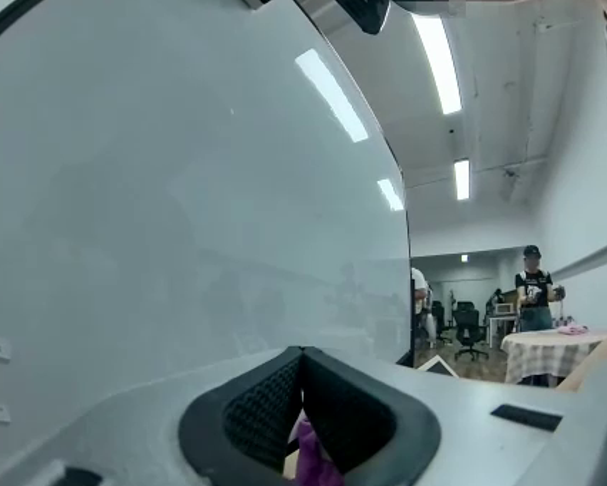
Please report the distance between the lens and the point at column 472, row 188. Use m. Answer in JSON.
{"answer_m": 3.622}
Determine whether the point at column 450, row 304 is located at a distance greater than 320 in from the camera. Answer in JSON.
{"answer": false}
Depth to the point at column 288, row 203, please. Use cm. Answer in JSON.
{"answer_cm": 27.5}
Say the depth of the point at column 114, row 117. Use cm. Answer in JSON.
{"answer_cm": 11.6}
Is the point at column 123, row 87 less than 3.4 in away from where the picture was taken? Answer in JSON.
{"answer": false}
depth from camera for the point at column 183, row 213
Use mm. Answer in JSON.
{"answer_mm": 163}
